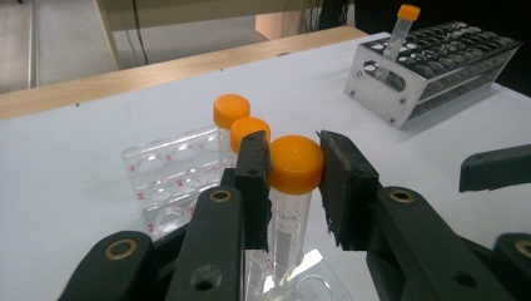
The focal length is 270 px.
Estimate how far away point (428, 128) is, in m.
0.353
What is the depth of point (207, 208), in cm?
6.6
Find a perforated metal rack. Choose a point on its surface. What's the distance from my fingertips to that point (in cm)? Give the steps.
Where the fingertips would meet: at (289, 155), depth ≈ 11.2 cm
Perforated metal rack: at (453, 57), depth ≈ 34.2 cm
Ahead = object depth − fingertip depth = 34.2 − 11.2 = 23.0 cm
Right of the fingertips ≈ 22.9 cm
Down from the fingertips ≈ -12.0 cm
Total distance = √(ahead² + right² + down²) = √(23.0² + 22.9² + (-12.0)²) = 34.6 cm
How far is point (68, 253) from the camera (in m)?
0.205
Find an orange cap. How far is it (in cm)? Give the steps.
Location: (301, 166)
Edge pixels: (273, 165), (322, 165)
Size in pixels = 322 − 273 = 49 px
Physical size ≈ 1.7 cm
Depth = focal length × physical size / size in pixels = 270 × 1.7 / 49 = 9.4 cm
